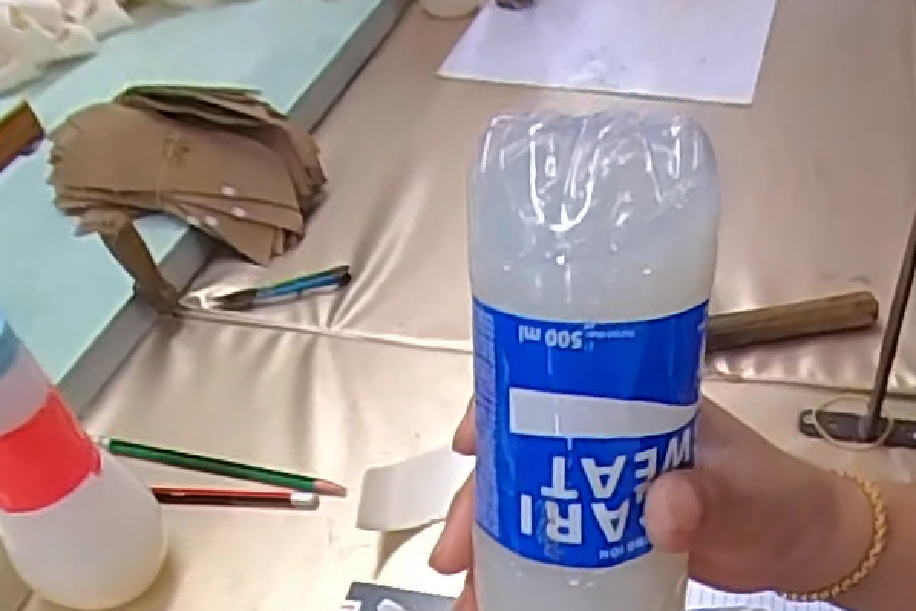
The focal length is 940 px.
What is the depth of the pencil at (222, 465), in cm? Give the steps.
Edge pixels: (100, 444), (346, 491)
Physical size parallel to the image plane ≈ 15.0 cm
Apparent size = √((346 - 100)² + (491 - 444)²) = 250 px
Distance from the camera = focal length × physical size / apparent size = 940 × 15.0 / 250 = 56.4 cm
